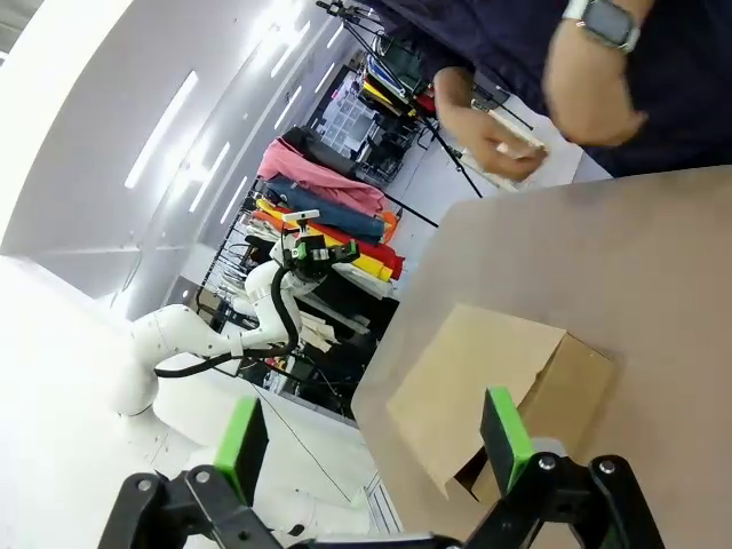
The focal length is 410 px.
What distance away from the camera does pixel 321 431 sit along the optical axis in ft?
6.57

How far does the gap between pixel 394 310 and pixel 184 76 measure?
2.49m

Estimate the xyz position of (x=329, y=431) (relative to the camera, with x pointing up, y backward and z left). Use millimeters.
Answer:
(-770, -2041, 188)

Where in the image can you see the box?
(490, 380)

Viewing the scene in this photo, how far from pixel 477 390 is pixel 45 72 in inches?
94.13

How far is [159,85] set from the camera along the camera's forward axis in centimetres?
251.8

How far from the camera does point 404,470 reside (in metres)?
0.65

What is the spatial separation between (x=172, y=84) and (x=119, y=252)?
161.6 centimetres

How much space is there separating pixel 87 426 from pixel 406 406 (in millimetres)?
1378

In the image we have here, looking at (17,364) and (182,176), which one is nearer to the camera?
(17,364)

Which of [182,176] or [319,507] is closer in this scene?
[319,507]

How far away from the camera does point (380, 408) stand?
869 millimetres

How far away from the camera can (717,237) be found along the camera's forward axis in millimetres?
297

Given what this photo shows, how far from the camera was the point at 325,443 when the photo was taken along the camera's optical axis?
1.94 metres

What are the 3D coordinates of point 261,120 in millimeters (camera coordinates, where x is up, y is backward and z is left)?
(2245, -5341, 1459)

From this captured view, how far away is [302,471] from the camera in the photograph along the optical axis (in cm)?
174.7

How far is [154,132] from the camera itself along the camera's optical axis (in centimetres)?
288.8

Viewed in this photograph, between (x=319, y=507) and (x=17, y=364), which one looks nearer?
(x=319, y=507)
